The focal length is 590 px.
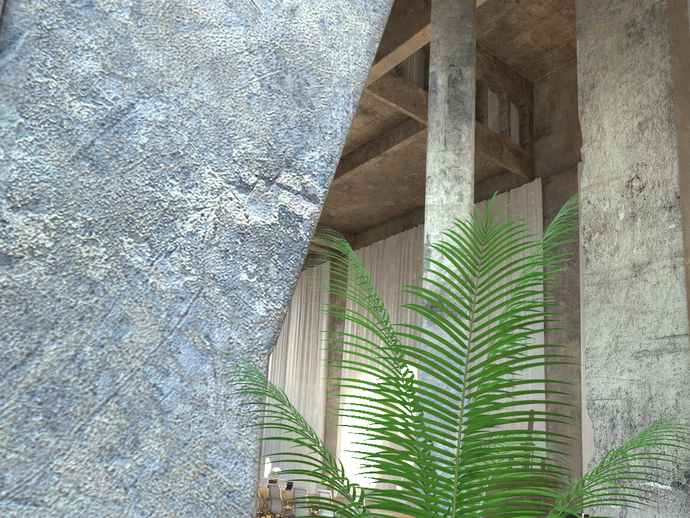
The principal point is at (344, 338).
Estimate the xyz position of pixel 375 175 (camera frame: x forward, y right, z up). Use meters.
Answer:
(16.41, 0.85, 4.53)

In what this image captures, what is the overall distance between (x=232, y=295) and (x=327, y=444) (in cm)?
1901

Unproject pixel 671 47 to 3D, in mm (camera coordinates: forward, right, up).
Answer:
(3675, 2026, 1808)

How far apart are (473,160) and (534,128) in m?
12.6

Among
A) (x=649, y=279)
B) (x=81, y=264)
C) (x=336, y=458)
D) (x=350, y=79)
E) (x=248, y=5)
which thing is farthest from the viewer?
(x=336, y=458)

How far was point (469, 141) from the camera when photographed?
4.11m

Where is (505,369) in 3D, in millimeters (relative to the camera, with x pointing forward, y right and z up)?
(699, 190, -36)

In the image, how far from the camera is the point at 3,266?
1053 mm

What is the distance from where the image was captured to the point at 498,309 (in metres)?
14.9

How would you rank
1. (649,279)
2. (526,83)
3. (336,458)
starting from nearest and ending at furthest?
(649,279)
(526,83)
(336,458)

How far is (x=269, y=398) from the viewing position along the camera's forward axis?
23.2 meters

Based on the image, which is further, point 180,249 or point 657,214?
point 657,214

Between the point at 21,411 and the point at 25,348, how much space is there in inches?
4.4

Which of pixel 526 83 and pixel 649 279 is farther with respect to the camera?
pixel 526 83

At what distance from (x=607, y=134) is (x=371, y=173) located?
12.8 metres

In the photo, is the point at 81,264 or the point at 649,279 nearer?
the point at 81,264

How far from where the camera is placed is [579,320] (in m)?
13.3

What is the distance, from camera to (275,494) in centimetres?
1224

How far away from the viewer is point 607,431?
3.56 meters

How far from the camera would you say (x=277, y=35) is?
1.50m

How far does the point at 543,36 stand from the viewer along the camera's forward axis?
13897 mm

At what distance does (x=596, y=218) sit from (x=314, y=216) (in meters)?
2.96

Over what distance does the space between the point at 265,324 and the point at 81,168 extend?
494 millimetres
